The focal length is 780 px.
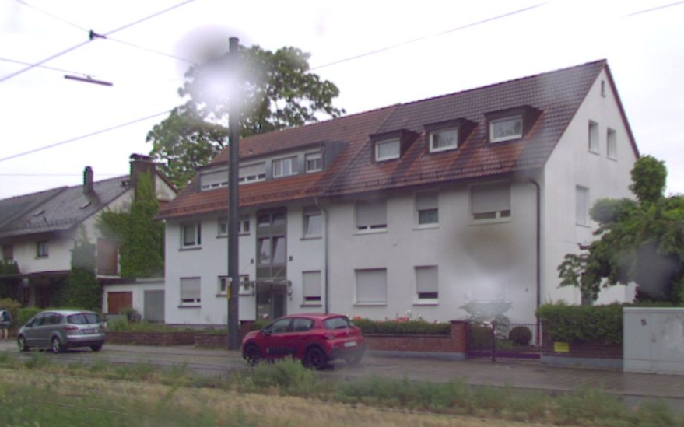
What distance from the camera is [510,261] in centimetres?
2703

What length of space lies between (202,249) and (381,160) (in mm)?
10956

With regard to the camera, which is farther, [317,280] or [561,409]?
[317,280]

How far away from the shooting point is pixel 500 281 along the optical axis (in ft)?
89.9

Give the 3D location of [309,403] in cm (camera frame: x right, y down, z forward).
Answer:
(-54, 310, 1284)

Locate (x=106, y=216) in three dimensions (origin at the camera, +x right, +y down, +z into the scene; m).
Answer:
(-14.49, 0.24, 48.43)

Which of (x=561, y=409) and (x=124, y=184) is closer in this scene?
(x=561, y=409)

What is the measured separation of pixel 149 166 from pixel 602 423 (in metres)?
43.8

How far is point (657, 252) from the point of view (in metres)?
18.8

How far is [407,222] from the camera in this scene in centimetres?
3023

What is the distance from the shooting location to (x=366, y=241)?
31.5 metres

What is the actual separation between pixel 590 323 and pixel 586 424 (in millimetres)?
9676

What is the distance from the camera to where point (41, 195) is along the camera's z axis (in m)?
60.7

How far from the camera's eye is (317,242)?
33544mm

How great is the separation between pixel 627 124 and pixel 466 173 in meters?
8.09

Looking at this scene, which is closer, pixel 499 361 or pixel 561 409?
pixel 561 409

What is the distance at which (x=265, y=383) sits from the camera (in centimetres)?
1482

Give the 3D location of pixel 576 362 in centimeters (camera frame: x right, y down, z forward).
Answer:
(608, 377, 1979)

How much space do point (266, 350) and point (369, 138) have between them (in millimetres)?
15858

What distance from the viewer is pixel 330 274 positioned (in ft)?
108

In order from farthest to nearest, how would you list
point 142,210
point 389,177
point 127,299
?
1. point 142,210
2. point 127,299
3. point 389,177

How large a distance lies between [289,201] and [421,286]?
7700mm

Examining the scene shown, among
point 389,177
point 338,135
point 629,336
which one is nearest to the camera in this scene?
point 629,336
